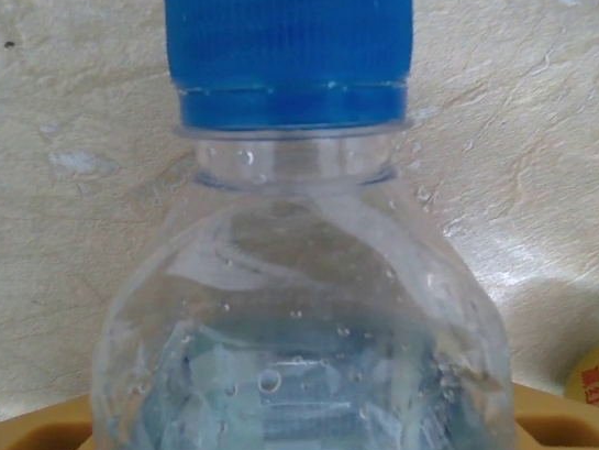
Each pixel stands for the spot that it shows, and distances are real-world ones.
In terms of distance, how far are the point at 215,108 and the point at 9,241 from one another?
2.33 inches

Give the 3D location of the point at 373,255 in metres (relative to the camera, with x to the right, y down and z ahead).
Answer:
(0.015, 0.006, 0.086)

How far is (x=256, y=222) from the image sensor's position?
8.7 cm

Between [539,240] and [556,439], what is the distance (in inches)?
1.87

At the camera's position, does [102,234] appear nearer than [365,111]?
No

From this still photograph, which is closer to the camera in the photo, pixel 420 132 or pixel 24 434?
pixel 24 434

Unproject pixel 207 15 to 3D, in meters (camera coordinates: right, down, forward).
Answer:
(-0.014, -0.031, 0.064)

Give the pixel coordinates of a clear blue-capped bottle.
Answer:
[292, 335]

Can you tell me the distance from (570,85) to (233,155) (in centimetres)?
7.4

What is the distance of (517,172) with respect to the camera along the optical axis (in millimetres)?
97

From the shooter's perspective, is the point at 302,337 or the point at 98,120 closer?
the point at 302,337

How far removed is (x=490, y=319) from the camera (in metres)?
0.10

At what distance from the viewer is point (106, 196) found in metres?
0.09

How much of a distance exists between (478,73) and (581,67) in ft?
0.07

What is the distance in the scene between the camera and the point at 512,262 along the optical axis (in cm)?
10.3

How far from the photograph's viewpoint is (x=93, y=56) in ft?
0.28

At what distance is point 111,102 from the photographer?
8.7cm

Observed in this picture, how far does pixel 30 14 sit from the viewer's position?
8.1 centimetres
